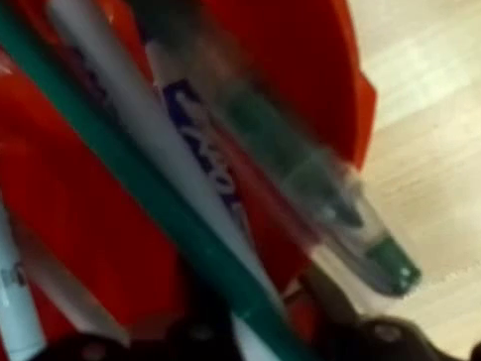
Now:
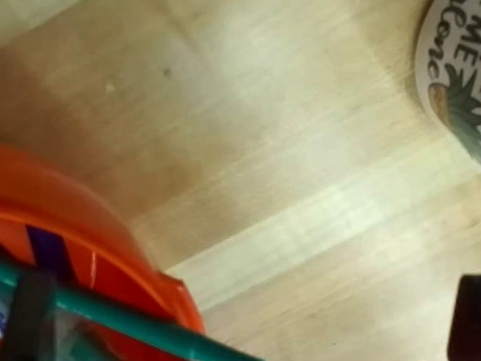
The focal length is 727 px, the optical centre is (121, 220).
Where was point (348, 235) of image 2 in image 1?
[423, 103]
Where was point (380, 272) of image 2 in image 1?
[460, 149]
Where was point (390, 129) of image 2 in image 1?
out of view
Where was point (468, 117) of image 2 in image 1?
out of view
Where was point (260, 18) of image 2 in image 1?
out of view
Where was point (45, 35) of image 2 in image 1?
out of view
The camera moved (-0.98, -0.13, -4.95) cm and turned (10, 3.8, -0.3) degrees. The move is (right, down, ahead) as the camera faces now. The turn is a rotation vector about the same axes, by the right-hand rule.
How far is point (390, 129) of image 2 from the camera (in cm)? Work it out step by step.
Same point in image 1: out of view, so can't triangulate
Depth by eye: about 26.0 cm
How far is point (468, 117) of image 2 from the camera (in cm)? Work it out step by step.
Same point in image 1: out of view, so can't triangulate
Depth by eye: about 21.2 cm
